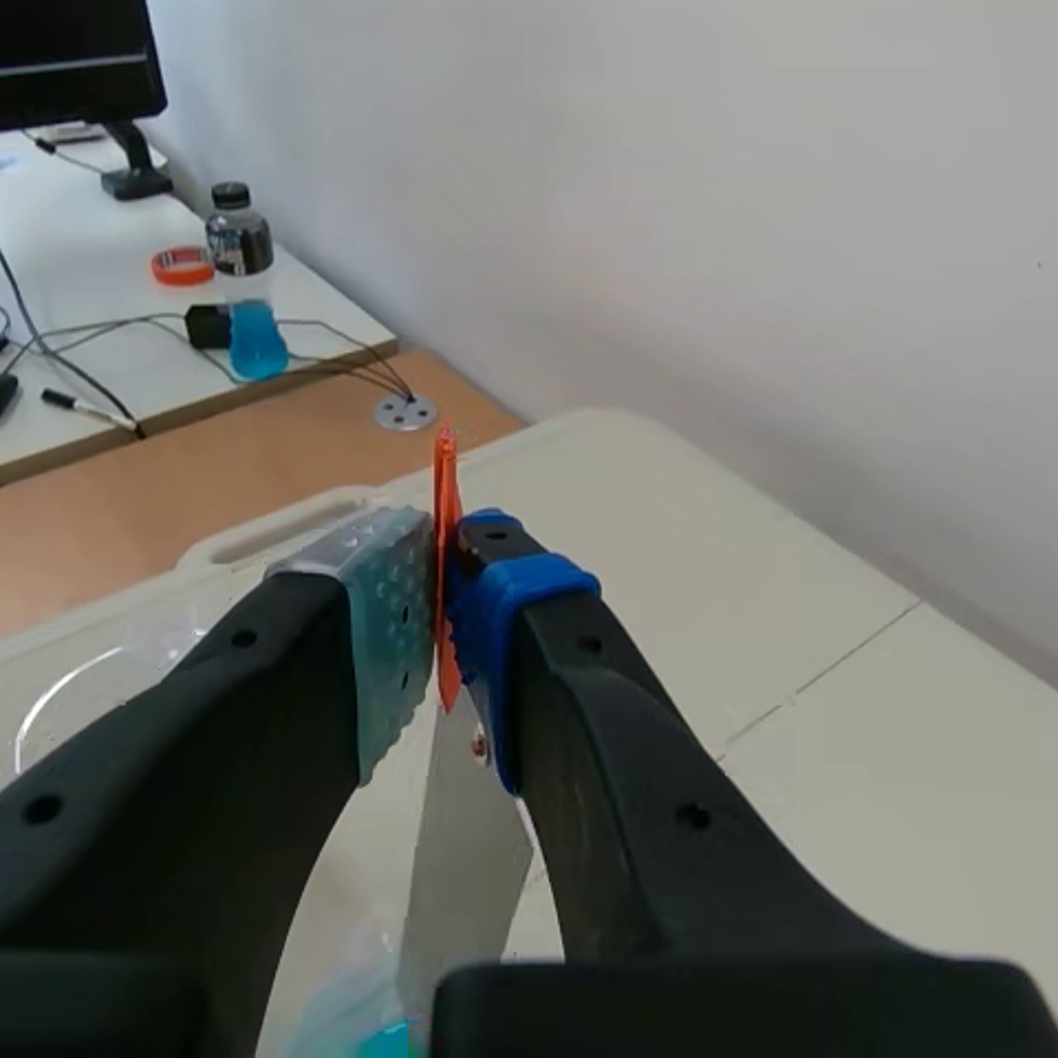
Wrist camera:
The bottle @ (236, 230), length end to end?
Around 129 millimetres.
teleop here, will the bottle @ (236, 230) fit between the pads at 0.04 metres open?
Nope.
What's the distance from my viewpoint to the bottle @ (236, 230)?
Around 931 millimetres.
